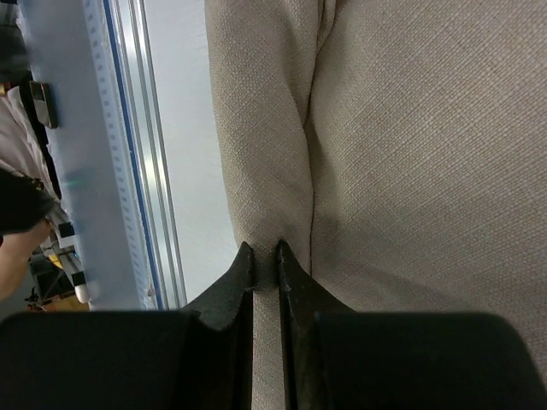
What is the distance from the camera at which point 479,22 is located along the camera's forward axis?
0.278 ft

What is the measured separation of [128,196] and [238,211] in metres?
0.235

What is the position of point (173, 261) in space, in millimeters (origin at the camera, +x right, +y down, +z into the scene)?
(-87, 48, 291)

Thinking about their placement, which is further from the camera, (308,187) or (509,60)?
(308,187)

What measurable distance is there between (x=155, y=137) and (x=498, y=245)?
240 millimetres

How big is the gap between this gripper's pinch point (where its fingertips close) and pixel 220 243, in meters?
0.081

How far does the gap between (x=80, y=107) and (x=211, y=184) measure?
0.294 m

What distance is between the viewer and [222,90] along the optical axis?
0.135 metres

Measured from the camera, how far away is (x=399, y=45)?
0.339ft

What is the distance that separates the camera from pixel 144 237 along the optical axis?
1.067ft

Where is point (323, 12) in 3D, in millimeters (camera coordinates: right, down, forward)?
(19, -75, 126)

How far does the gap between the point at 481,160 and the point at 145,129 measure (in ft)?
0.814

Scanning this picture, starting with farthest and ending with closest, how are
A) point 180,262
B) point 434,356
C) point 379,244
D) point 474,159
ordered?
point 180,262
point 379,244
point 474,159
point 434,356

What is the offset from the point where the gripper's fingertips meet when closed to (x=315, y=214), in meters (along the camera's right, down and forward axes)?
(0.022, -0.017, 0.003)

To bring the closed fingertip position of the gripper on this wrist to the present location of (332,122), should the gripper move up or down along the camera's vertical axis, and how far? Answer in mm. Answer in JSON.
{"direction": "up", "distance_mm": 55}

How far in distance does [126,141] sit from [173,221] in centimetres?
9.7

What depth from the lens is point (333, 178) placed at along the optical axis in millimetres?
137

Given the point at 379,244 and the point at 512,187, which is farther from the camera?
the point at 379,244

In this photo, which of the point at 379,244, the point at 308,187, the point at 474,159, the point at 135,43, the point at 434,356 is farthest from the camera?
the point at 135,43

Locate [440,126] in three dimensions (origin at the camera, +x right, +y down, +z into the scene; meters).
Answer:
(0.050, -0.024, 0.098)

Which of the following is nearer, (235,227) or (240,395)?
(240,395)

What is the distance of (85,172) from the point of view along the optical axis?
0.457m

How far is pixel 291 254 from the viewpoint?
0.134 meters

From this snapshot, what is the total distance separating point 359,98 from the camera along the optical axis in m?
0.120

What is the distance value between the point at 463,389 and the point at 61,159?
66.4 cm

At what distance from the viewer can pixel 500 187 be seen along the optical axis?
8.9cm

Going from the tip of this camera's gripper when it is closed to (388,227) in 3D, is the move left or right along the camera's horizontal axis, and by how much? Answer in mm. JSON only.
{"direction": "right", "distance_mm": 44}
